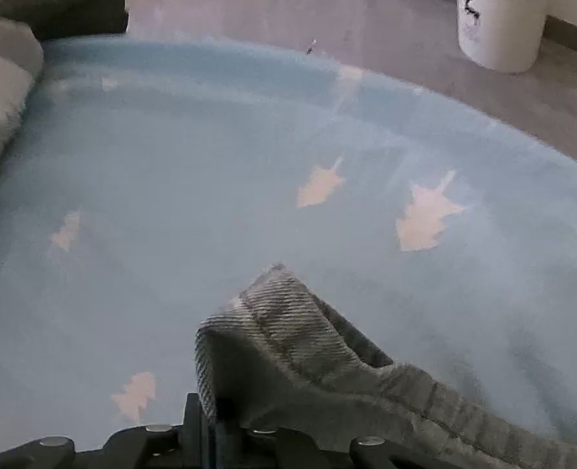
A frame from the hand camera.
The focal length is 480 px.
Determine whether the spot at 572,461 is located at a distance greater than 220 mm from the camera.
no

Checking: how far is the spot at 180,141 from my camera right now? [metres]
0.277 m

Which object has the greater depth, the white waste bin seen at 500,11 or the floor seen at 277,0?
the floor

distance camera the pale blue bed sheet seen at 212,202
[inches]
10.0 in

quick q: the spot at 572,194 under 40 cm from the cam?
yes

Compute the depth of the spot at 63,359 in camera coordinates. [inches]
9.2 in

